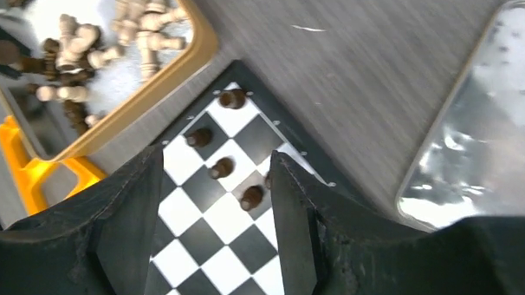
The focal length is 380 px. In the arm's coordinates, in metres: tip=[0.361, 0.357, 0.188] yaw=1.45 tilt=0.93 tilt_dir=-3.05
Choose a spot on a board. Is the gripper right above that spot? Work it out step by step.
Board: pixel (215, 278)
Spot straight below the gripper: (271, 139)
Error right in the picture ≈ -0.048 m
Error up in the picture ≈ -0.118 m
Picture right, in the arm's axes = (cos(yaw), sin(yaw)) = (cos(1.45), sin(1.45)) = (0.121, 0.993)
Picture up, in the arm's axes = (-sin(yaw), cos(yaw)) = (-0.993, 0.121)
Move = error right × picture right + error up × picture up = -0.048 × (0.121, 0.993) + (-0.118) × (-0.993, 0.121) = (0.111, -0.062) m
Goal = tip + move = (0.361, 0.357) + (0.111, -0.062) = (0.472, 0.295) m
Length of the move = √(0.111² + (-0.062)²) = 0.127 m
Lined up (within 0.02 m)? 0.127 ≥ 0.02, so no
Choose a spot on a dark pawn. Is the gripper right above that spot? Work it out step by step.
Dark pawn: pixel (199, 137)
Spot straight below the gripper: (271, 139)
Error right in the picture ≈ -0.056 m
Error up in the picture ≈ 0.002 m
Picture right, in the arm's axes = (cos(yaw), sin(yaw)) = (cos(1.45), sin(1.45)) = (0.121, 0.993)
Picture up, in the arm's axes = (-sin(yaw), cos(yaw)) = (-0.993, 0.121)
Move = error right × picture right + error up × picture up = -0.056 × (0.121, 0.993) + 0.002 × (-0.993, 0.121) = (-0.009, -0.055) m
Goal = tip + move = (0.361, 0.357) + (-0.009, -0.055) = (0.352, 0.302) m
Length of the move = √((-0.009)² + (-0.055)²) = 0.056 m
Lined up (within 0.02 m)? 0.056 ≥ 0.02, so no
